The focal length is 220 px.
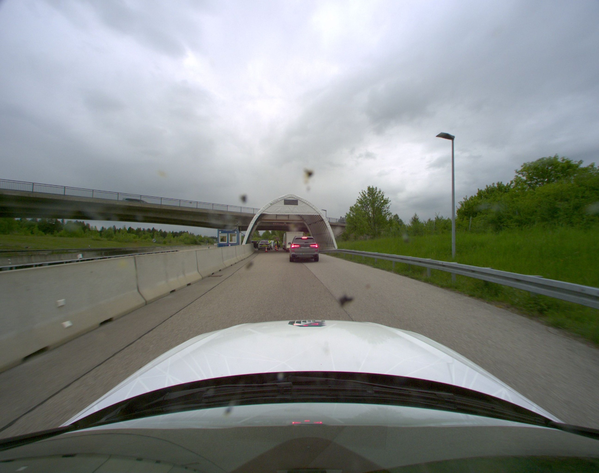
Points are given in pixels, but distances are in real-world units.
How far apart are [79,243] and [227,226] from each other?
5392 cm

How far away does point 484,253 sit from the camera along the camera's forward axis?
8995 millimetres

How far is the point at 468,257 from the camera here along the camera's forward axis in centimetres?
910

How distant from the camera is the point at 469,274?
600cm

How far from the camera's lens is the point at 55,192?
27096 millimetres

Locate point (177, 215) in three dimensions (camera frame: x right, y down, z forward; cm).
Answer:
(-2050, -312, 3637)

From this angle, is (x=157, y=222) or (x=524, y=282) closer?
(x=524, y=282)

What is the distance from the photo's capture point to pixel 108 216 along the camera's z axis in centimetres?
3524

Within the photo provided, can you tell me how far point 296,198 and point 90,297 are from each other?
885 inches

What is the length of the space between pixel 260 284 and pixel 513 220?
52.2ft

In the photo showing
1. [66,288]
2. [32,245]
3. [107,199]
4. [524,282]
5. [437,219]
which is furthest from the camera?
[32,245]

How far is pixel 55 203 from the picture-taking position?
28355 mm

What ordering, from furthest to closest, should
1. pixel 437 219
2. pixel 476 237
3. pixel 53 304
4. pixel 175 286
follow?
1. pixel 437 219
2. pixel 476 237
3. pixel 175 286
4. pixel 53 304

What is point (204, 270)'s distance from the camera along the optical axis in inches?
370

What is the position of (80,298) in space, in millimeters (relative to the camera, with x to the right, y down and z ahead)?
(-3754, 1058, 3769)

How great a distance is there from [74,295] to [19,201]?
38.0 m

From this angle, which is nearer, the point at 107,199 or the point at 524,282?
the point at 524,282

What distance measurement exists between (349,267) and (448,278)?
4933 mm

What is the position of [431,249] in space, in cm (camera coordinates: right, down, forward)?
(671, 72, 1180)

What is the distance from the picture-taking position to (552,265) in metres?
6.55

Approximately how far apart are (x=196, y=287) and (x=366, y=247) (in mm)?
15634

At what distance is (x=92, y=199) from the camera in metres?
28.8

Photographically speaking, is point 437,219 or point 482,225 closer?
point 482,225
